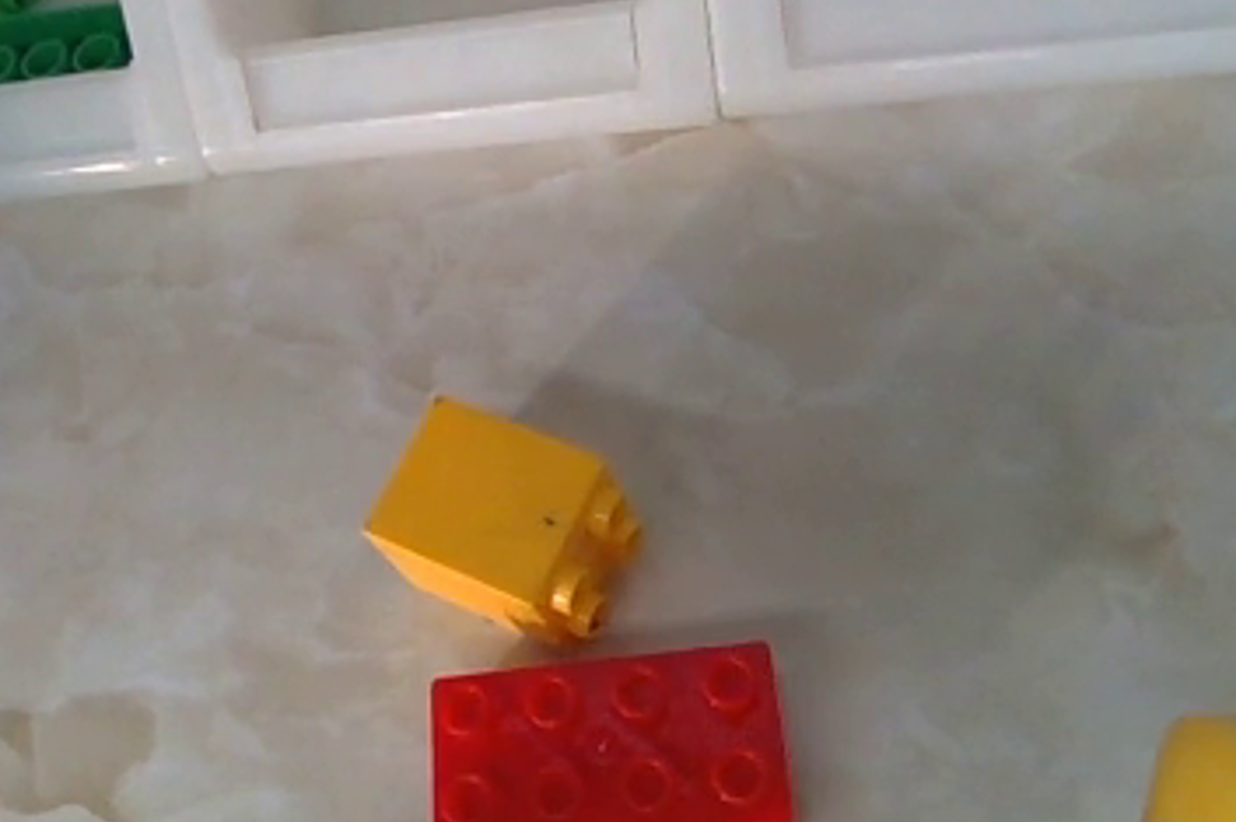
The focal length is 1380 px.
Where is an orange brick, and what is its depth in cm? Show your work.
Position in the image: (502, 519)
Opposite edges: (392, 470), (622, 572)
Apparent span = sqrt((622 - 392)^2 + (572 - 470)^2) = 252 px
Actual span ≈ 5.1 cm
Distance from the camera = focal length * actual span / apparent span = 1380 * 5.1 / 252 = 27.9 cm
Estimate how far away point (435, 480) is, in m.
0.27
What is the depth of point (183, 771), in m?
0.28
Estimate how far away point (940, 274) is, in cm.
29.5
